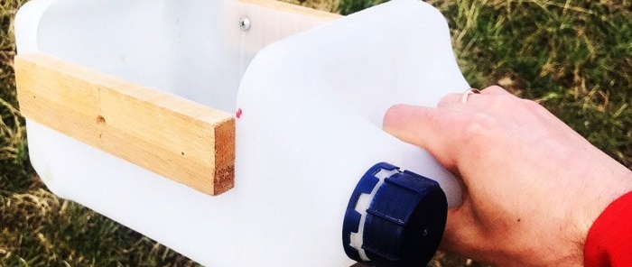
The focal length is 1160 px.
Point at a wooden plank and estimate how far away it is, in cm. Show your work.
Position in the image: (130, 122)
Opposite edges: (16, 75), (233, 163)
Apparent size = sqrt((233 - 16)^2 + (163 - 75)^2) = 234 px
Physical size ≈ 15.5 cm
Distance = focal length * physical size / apparent size = 1160 * 15.5 / 234 = 76.8 cm
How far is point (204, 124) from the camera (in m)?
0.724
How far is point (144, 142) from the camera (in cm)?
76.7
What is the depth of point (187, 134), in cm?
73.8
